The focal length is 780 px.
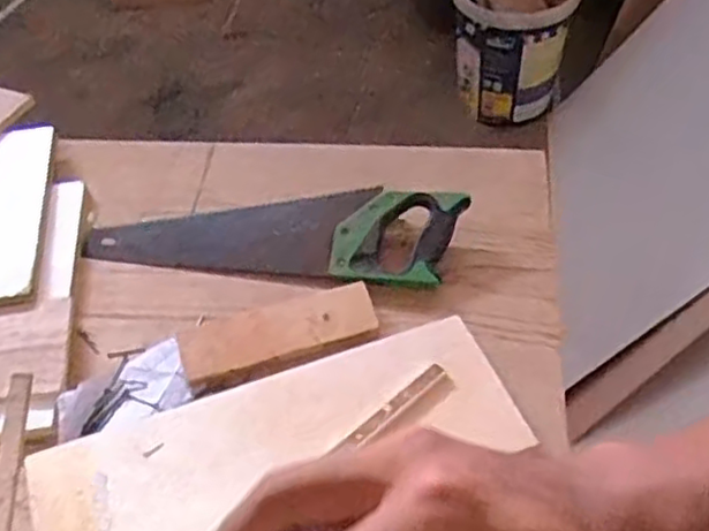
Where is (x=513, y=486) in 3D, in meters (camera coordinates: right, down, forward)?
(0.053, 0.074, 0.260)

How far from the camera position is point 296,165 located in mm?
1042

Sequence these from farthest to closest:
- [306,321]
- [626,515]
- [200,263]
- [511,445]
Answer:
[200,263]
[306,321]
[511,445]
[626,515]

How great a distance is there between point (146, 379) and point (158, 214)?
0.253 metres

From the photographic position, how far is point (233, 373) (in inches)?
31.61

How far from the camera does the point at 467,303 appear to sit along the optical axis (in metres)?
0.858

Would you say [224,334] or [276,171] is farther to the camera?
[276,171]

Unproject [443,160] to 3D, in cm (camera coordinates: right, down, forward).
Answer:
(11.7, -13.8, 103.6)

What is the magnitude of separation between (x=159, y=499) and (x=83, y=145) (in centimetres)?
54.8

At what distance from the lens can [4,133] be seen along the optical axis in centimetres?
102.3

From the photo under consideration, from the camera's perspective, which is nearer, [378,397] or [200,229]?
[378,397]

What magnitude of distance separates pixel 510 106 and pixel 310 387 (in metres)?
1.578

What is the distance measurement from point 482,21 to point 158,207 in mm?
1219

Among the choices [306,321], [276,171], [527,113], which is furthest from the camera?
[527,113]

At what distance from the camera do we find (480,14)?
6.304 feet

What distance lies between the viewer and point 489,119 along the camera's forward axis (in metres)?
2.234

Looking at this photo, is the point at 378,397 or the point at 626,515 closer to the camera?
the point at 626,515

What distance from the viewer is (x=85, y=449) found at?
0.725 m

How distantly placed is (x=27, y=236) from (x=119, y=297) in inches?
5.26

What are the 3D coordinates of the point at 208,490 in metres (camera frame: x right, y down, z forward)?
(-0.131, 0.201, 0.698)

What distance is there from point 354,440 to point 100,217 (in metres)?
0.470

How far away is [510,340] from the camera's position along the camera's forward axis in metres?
0.821

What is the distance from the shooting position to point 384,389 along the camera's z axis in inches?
29.63
